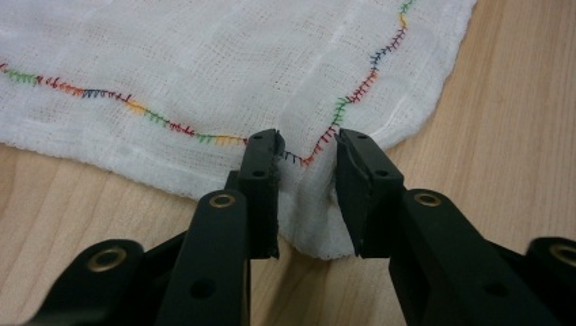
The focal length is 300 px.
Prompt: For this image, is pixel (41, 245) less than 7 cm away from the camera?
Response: No.

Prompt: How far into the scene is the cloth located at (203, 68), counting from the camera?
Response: 11.4 cm.

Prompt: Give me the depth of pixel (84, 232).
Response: 10.3 cm.

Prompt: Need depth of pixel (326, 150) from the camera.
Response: 10.1 cm.

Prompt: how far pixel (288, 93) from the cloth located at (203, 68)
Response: 3.5 cm.

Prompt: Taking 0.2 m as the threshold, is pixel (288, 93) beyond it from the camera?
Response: No.

